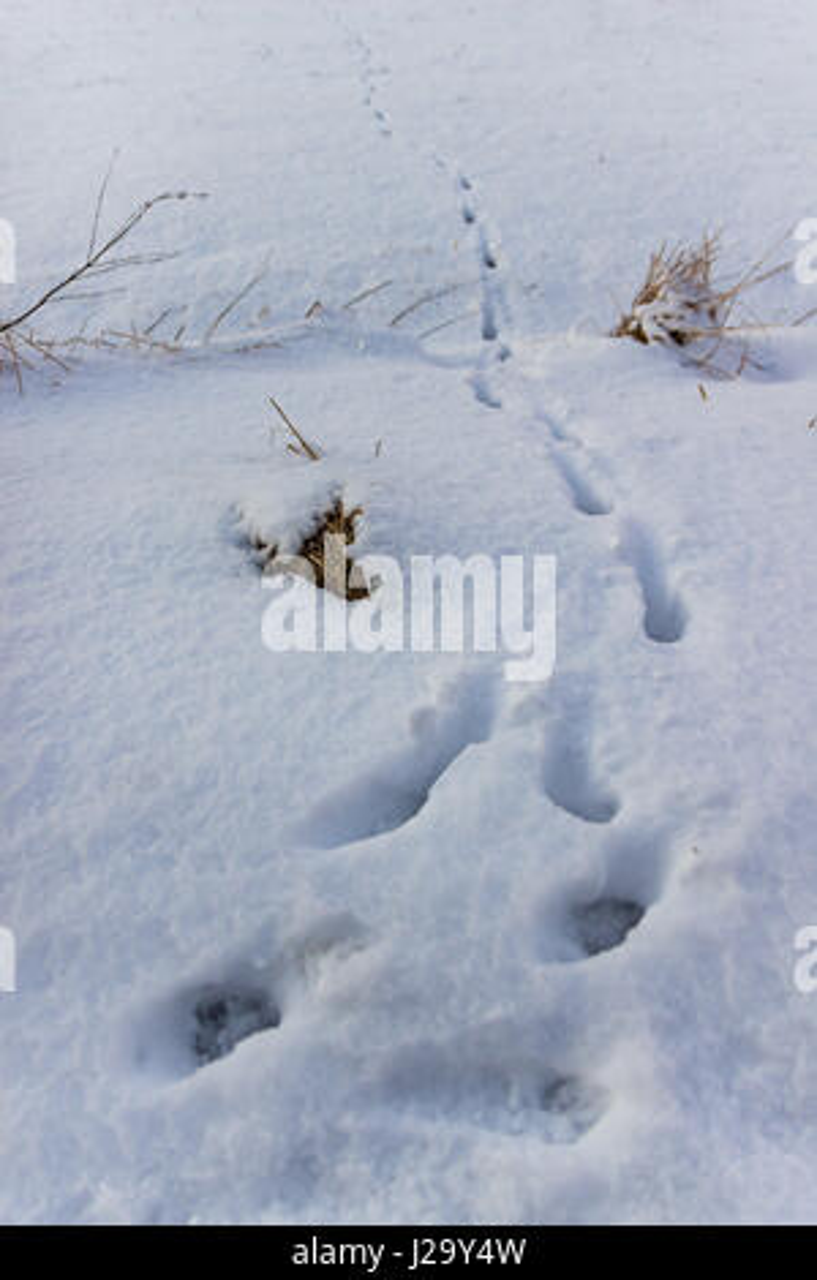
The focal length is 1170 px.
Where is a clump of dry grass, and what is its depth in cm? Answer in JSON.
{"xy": [695, 306], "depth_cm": 201.0}
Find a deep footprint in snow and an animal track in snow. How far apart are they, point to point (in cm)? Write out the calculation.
Deep footprint in snow: pixel (494, 1096), depth ≈ 96.5 cm
Animal track in snow: pixel (243, 998), depth ≈ 102.3 cm
Difference in the image plane ≈ 22.5 cm
Depth difference = 102.3 - 96.5 = 5.8 cm
Straight-line distance = √(difference in the image plane² + depth difference²) = √(22.5² + 5.8²) = 23.2 cm
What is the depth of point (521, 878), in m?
1.07
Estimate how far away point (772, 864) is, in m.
1.07
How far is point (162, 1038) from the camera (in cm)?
99.3
